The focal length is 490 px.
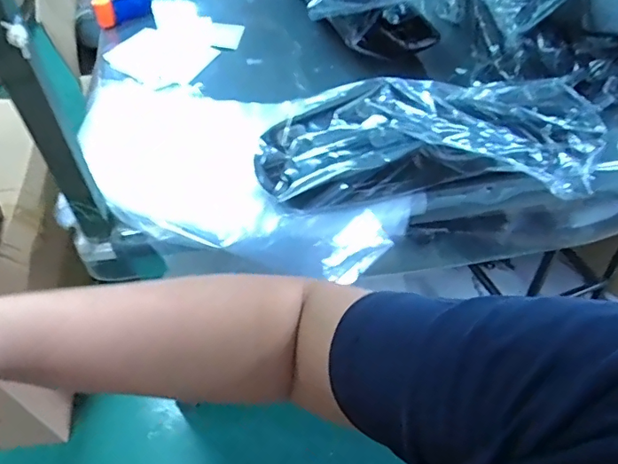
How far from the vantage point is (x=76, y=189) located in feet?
2.238

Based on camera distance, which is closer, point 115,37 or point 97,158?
point 97,158

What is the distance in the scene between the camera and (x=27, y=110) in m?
0.576

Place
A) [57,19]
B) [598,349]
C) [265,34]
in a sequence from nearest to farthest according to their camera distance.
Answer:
[598,349] < [265,34] < [57,19]

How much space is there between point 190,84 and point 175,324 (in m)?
0.866

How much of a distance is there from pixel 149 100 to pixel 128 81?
0.052 metres

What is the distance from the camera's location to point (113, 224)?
0.760 m

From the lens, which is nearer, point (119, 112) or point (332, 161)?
point (332, 161)

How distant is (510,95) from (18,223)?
1.086 metres

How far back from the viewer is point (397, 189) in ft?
2.570

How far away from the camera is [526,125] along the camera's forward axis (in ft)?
2.667

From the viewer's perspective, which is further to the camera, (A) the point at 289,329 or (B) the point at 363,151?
(B) the point at 363,151

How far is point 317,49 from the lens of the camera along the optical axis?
1157mm

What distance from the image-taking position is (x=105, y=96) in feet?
3.204

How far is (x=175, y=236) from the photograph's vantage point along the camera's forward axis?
2.483ft

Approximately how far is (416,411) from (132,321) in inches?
6.26

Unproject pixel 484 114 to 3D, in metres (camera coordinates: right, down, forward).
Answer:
(0.296, -0.199, 0.830)

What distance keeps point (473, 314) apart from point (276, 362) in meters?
0.128

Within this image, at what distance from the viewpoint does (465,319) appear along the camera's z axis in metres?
0.249

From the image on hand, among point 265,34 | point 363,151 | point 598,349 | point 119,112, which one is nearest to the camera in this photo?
point 598,349

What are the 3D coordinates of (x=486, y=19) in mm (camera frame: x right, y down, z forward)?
(361, -433, 1007)

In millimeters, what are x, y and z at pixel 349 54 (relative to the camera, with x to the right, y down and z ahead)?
(91, -395, 1106)

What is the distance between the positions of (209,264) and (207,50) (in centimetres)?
56.9
